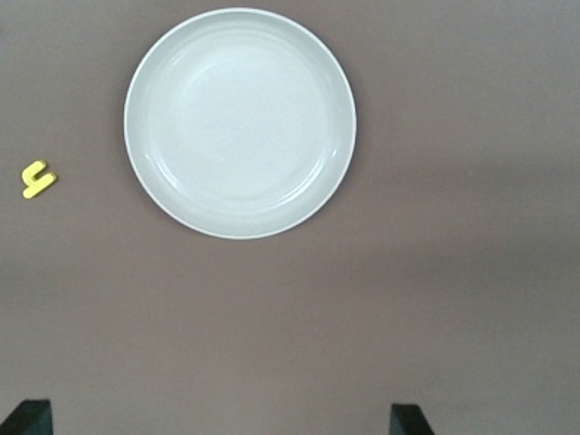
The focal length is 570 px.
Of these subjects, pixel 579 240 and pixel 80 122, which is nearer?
pixel 80 122

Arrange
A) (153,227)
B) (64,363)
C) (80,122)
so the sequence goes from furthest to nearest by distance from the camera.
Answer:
1. (64,363)
2. (153,227)
3. (80,122)

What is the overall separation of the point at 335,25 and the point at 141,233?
0.844ft

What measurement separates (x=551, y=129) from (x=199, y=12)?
331 millimetres

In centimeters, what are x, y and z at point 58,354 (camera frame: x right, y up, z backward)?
(-23.5, -13.9, -57.0)

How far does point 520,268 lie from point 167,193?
345 mm

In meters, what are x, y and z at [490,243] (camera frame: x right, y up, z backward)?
(0.191, -0.025, -0.556)

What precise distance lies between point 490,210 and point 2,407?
533 mm

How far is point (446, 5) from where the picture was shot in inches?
19.27

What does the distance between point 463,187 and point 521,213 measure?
0.208ft

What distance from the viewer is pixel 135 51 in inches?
19.15

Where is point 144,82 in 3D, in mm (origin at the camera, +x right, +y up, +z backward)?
(-123, 115, -477)

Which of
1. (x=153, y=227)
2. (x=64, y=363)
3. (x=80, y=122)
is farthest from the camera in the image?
(x=64, y=363)

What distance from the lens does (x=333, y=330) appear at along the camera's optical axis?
576mm

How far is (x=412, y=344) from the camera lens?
585 millimetres

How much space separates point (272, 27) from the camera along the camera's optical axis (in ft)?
1.545

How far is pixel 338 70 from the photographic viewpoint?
1.566 feet

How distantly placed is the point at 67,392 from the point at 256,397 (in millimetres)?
196

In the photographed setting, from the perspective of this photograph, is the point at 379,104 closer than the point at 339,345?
Yes

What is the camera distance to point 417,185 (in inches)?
21.11

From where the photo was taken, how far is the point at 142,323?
0.564 metres

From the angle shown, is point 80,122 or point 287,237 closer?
point 80,122

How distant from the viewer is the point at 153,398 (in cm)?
59.1
